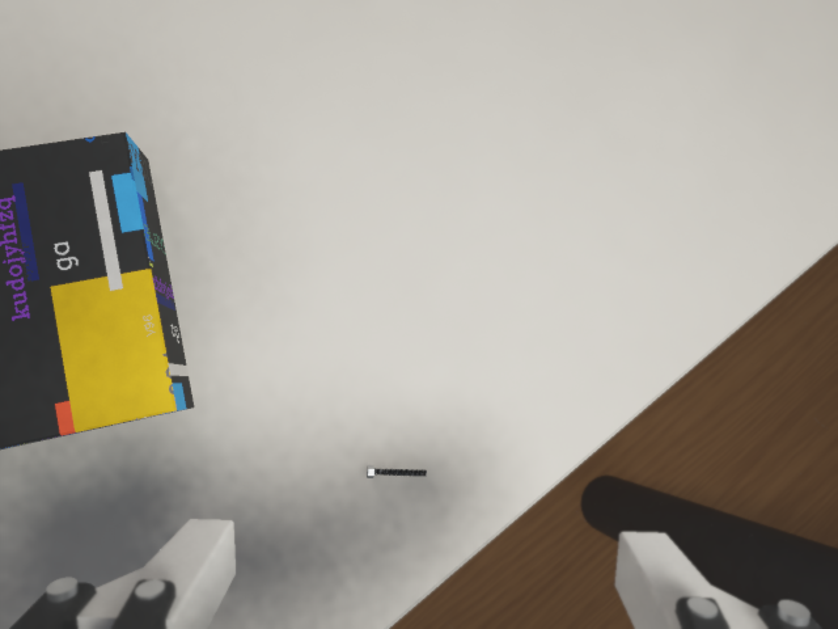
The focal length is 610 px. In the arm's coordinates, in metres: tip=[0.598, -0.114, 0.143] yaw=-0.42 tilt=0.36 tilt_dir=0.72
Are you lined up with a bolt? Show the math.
Bolt: at (394, 472)
Spot straight below the gripper: (381, 474)
Offset right in the picture ≈ 0.005 m
Offset up in the picture ≈ 0.001 m
Picture right, in the arm's axes = (cos(yaw), sin(yaw)) = (cos(-0.42), sin(-0.42)) = (0.913, -0.408)
Picture up, in the arm's axes = (-sin(yaw), cos(yaw)) = (0.408, 0.913)
Move = offset right × picture right + offset up × picture up = 0.005 × (0.913, -0.408) + 0.001 × (0.408, 0.913) = (0.005, -0.001) m
New position = tip + move = (0.598, -0.114) + (0.005, -0.001) = (0.603, -0.115) m
Length of the move = √(0.005² + (-0.001)²) = 0.005 m
Lined up (within 0.02 m)? 0.005 < 0.02, so yes
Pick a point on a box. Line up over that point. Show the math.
Box: at (84, 292)
Spot straight below the gripper: (381, 474)
Offset right in the picture ≈ -0.109 m
Offset up in the picture ≈ 0.066 m
Picture right, in the arm's axes = (cos(yaw), sin(yaw)) = (cos(-0.42), sin(-0.42)) = (0.913, -0.408)
Picture up, in the arm's axes = (-sin(yaw), cos(yaw)) = (0.408, 0.913)
Move = offset right × picture right + offset up × picture up = -0.109 × (0.913, -0.408) + 0.066 × (0.408, 0.913) = (-0.073, 0.105) m
New position = tip + move = (0.598, -0.114) + (-0.073, 0.105) = (0.525, -0.009) m
Length of the move = √((-0.073)² + 0.105²) = 0.128 m
Lined up to begin with (within 0.02 m)? 0.128 ≥ 0.02, so no
